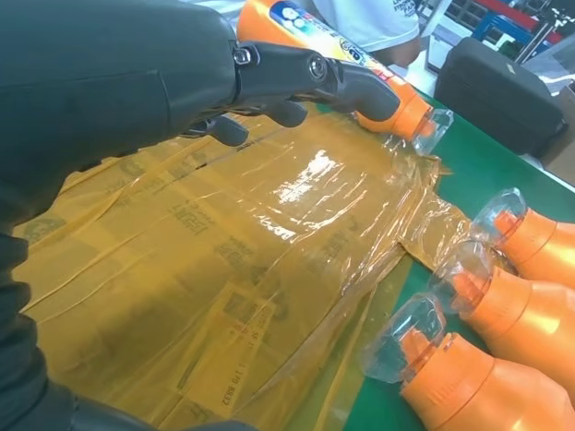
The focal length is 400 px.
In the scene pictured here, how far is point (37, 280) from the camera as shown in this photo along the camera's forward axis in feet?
0.665

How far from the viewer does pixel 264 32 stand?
1.544 ft

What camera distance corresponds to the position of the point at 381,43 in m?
0.719

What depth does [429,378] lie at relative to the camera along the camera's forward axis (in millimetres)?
217

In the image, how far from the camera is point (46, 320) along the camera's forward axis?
7.50 inches

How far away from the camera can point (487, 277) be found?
0.935 ft
